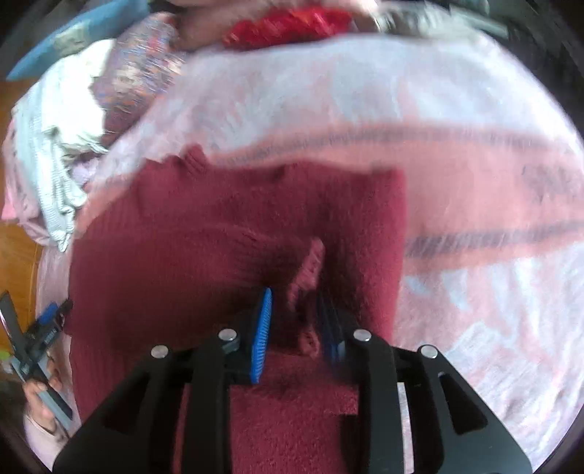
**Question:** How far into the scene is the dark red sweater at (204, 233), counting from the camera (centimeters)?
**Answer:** Approximately 17.8 cm

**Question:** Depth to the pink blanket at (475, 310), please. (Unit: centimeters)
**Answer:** Approximately 12.2 cm

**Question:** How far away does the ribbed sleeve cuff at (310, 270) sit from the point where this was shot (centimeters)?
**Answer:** Approximately 13.6 cm

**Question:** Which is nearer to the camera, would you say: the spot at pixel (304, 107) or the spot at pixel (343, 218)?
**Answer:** The spot at pixel (343, 218)

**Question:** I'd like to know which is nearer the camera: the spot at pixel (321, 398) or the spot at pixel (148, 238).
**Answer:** The spot at pixel (321, 398)

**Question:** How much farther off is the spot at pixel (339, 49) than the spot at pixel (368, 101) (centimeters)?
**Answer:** Approximately 5.5 cm

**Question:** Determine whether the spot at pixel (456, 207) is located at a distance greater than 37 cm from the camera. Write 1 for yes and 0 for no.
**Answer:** 0

